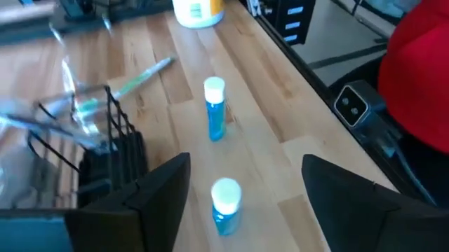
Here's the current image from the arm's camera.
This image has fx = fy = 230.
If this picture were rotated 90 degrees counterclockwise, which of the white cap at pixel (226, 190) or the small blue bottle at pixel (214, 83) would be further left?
the small blue bottle
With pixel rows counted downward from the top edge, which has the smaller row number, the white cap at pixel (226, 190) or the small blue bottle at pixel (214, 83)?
the small blue bottle
